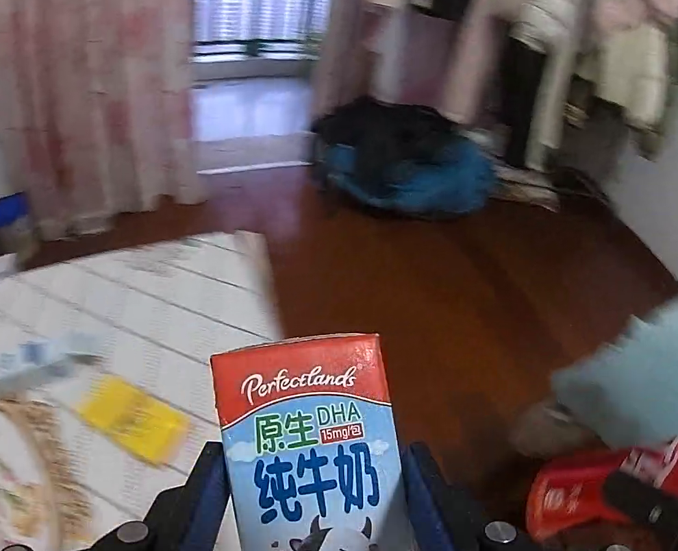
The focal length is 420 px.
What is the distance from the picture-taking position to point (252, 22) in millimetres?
2402

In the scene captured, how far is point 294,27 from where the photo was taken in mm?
2544

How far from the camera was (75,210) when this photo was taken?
1.133m

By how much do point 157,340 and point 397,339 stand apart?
72.9 cm

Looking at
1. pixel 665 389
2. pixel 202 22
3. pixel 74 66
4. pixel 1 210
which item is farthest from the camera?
pixel 202 22

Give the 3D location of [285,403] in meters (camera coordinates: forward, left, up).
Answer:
(0.102, 0.013, -0.032)

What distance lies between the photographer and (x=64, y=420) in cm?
33.1

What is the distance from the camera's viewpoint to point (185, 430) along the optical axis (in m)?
0.345

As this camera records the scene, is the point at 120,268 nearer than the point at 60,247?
Yes

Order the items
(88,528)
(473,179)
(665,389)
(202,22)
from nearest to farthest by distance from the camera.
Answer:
(88,528) → (665,389) → (473,179) → (202,22)

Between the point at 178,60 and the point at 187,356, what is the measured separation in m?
1.014

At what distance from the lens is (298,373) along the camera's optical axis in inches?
4.19

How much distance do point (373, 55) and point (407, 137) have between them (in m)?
0.300

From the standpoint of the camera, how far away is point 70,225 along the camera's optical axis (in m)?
1.149

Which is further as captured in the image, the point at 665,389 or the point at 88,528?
the point at 665,389

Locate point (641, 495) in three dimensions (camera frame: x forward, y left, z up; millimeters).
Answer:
(133, -139, -90)

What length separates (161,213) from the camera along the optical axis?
130.4 centimetres

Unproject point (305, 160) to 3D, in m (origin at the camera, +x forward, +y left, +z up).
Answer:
(1.670, 0.129, 0.470)

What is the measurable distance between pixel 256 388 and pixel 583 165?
2.298 meters

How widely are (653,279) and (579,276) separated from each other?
0.588 metres

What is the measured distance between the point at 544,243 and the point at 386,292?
807mm

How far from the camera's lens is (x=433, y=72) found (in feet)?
4.592
